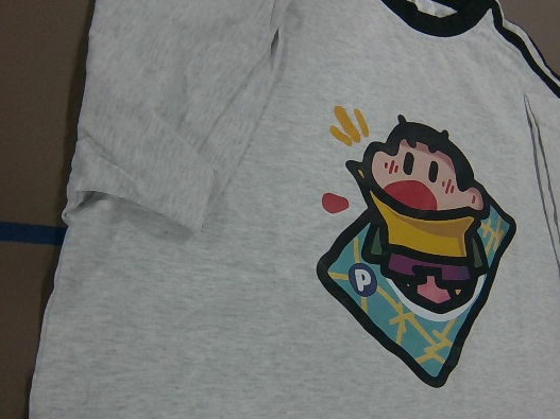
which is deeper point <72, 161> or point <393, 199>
Point <393, 199>.
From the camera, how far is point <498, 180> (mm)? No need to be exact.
454 millimetres.
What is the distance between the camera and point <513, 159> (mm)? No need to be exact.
471 millimetres.
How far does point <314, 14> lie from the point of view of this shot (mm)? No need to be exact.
390 millimetres.
